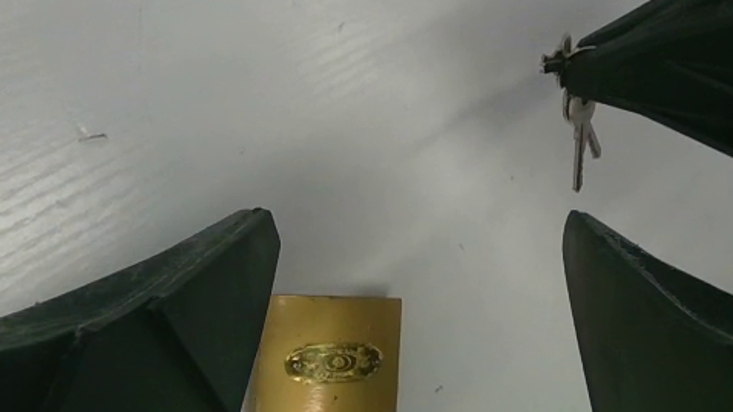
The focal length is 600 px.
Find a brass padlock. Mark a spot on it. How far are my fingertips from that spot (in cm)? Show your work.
Where the fingertips would meet: at (417, 219), depth: about 15.0 cm
Brass padlock: at (328, 351), depth: about 22.3 cm
Forward = object depth - fingertip depth = 22.3 - 15.0 = 7.3 cm
Right of the fingertips: about -3.5 cm
Down from the fingertips: about 5.7 cm
Straight-line distance = sqrt(forward^2 + right^2 + down^2) = sqrt(7.3^2 + (-3.5)^2 + 5.7^2) = 9.9 cm
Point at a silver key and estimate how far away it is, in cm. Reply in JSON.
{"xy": [577, 111], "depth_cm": 22.2}
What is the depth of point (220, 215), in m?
0.23
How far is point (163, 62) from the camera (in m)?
0.22
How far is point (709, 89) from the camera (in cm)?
18.8
